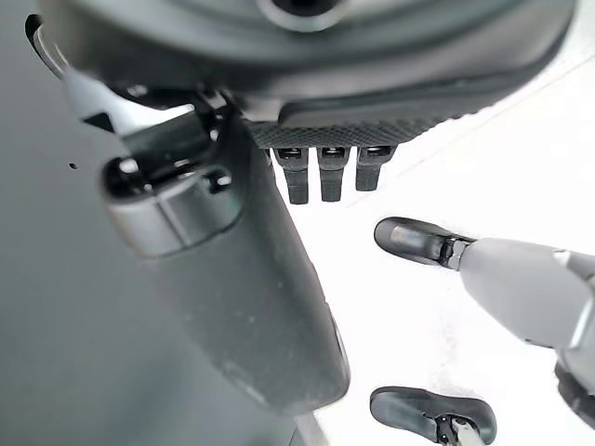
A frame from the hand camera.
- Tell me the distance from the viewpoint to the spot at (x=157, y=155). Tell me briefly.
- 5.3 centimetres from the camera.
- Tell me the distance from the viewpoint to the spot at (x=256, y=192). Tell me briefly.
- 6.2 centimetres from the camera.
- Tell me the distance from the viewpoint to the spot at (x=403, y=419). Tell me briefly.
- 47.2 centimetres from the camera.
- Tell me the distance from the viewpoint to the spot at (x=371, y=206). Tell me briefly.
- 49.9 centimetres from the camera.
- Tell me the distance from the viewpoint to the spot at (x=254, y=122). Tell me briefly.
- 6.5 centimetres from the camera.
